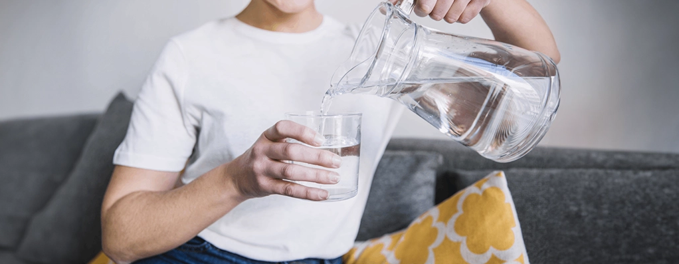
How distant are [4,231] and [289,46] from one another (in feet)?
4.30

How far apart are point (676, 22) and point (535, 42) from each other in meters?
0.46

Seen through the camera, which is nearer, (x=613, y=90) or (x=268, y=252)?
(x=268, y=252)

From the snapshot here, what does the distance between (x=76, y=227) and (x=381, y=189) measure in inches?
34.5

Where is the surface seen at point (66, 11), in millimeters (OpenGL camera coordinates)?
(-1095, 481, -1932)

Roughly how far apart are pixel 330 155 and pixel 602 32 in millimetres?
894

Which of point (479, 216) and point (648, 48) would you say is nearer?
point (479, 216)

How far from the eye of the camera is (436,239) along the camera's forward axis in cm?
96

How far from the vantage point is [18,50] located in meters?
2.21

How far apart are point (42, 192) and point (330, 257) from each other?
116 cm

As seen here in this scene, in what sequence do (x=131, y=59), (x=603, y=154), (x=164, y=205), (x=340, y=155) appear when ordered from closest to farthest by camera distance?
(x=340, y=155) → (x=164, y=205) → (x=603, y=154) → (x=131, y=59)

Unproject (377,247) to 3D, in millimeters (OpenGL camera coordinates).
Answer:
(78, -240, -1053)

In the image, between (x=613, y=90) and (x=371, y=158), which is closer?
(x=371, y=158)

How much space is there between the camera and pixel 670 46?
1130 mm

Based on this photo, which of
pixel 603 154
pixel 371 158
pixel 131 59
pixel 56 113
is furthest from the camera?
pixel 56 113

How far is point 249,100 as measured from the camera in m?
0.89

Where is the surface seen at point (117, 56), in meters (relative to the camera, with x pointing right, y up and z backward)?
(-0.81, 0.27, -1.77)

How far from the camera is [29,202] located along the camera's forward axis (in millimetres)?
1605

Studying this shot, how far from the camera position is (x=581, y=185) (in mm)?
1040

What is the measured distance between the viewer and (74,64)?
1.93 metres

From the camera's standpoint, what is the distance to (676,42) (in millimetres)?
1122

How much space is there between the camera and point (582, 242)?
38.6 inches

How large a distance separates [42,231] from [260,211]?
3.02 ft
